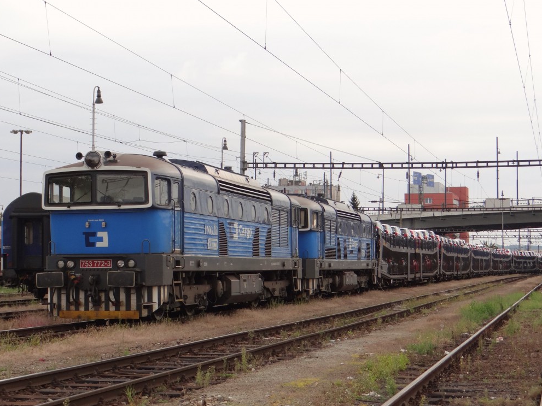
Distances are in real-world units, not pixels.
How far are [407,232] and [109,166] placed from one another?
28.0 meters

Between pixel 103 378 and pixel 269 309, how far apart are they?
12480mm

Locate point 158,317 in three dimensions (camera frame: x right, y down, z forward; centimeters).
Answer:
(-270, 274, 1735)

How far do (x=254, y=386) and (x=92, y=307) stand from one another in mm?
6904

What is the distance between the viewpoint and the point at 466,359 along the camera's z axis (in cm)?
1276

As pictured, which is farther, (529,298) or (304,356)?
(529,298)

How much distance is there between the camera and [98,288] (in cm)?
1622

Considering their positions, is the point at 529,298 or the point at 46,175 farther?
the point at 529,298

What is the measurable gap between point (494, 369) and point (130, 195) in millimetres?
8797

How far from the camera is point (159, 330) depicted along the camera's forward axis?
15.9 m

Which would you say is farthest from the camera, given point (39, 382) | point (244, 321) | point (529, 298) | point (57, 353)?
point (529, 298)

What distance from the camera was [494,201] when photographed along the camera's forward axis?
244 feet

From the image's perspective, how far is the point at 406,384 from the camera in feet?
33.9

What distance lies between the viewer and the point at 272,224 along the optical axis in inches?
915

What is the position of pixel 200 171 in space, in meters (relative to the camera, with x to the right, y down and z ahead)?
(-1.85, -0.82, 19.15)

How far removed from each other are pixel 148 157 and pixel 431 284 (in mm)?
34164

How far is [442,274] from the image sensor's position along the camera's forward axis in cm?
5203

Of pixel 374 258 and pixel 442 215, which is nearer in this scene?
pixel 374 258

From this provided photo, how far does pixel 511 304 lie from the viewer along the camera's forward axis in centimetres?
2641

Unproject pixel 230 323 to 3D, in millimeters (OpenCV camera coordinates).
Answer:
(-1043, 3105, 18657)

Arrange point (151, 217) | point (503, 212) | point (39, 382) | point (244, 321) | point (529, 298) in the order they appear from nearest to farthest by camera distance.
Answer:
point (39, 382), point (151, 217), point (244, 321), point (529, 298), point (503, 212)

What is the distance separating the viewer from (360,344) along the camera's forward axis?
603 inches

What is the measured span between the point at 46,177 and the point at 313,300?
12.7 metres
